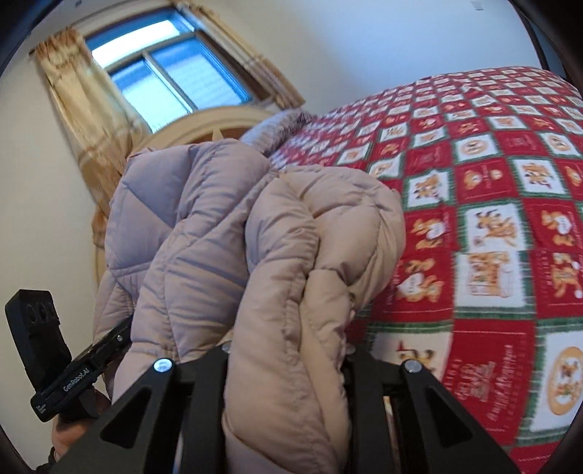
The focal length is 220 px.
[INFO] the spot at pixel (199, 400) or the spot at pixel (205, 81) farther away: the spot at pixel (205, 81)
[INFO] farther target (the spot at pixel (319, 310), the spot at pixel (246, 375)): the spot at pixel (319, 310)
[INFO] closer to viewer the spot at pixel (100, 264) vs the spot at pixel (164, 362): the spot at pixel (164, 362)
